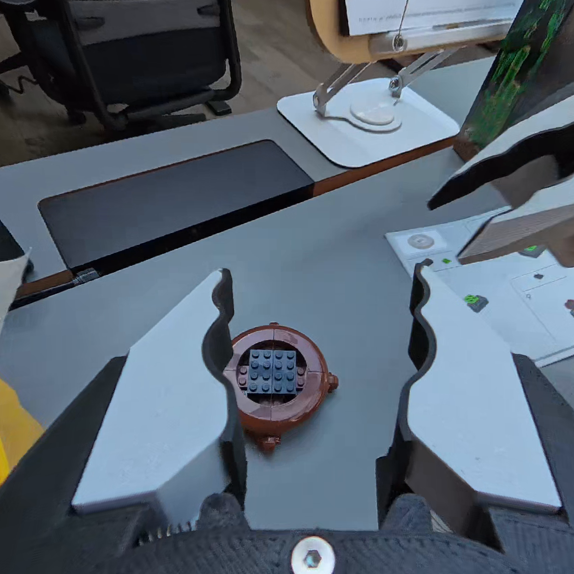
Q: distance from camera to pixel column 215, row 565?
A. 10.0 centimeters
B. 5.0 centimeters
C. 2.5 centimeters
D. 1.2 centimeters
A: B.
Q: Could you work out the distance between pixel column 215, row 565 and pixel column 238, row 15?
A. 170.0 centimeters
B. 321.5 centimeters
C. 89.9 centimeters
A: B.
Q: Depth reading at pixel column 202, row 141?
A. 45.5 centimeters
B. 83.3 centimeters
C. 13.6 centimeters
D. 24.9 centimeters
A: A.
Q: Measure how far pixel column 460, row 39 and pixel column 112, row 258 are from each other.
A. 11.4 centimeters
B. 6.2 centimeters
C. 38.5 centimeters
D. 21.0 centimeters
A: C.
